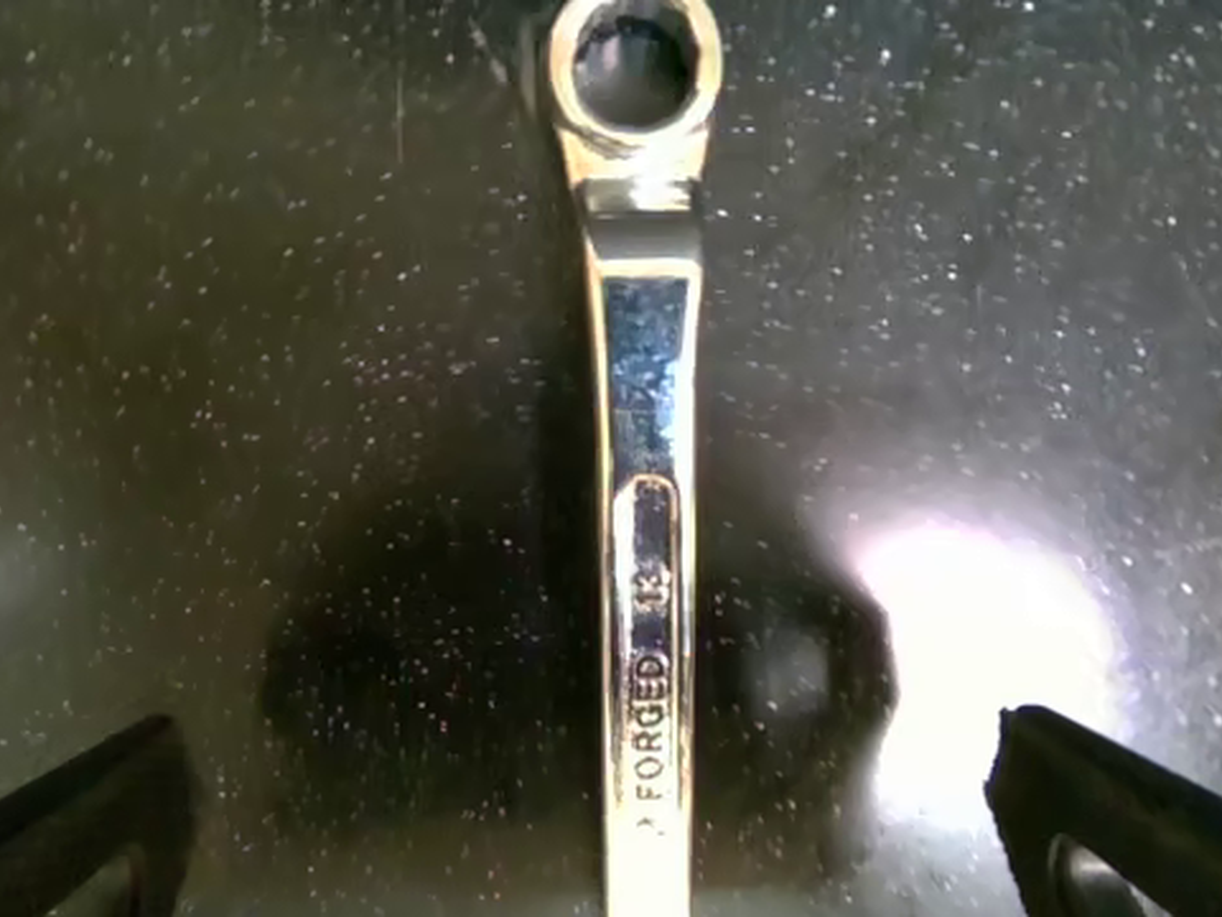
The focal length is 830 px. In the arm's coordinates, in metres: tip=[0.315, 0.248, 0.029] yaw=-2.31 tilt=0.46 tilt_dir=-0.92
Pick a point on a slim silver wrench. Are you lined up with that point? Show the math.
Slim silver wrench: pixel (635, 49)
Going straight down, the gripper lands at: (573, 708)
Error right in the picture ≈ 0.006 m
Error up in the picture ≈ 0.091 m
Picture right, in the arm's axes = (cos(yaw), sin(yaw)) = (cos(-2.31), sin(-2.31)) = (-0.674, -0.739)
Picture up, in the arm's axes = (-sin(yaw), cos(yaw)) = (0.739, -0.674)
Move = error right × picture right + error up × picture up = 0.006 × (-0.674, -0.739) + 0.091 × (0.739, -0.674) = (0.063, -0.066) m
New position = tip + move = (0.315, 0.248) + (0.063, -0.066) = (0.378, 0.182) m
Length of the move = √(0.063² + (-0.066)²) = 0.091 m
Lined up (within 0.02 m)? 0.091 ≥ 0.02, so no
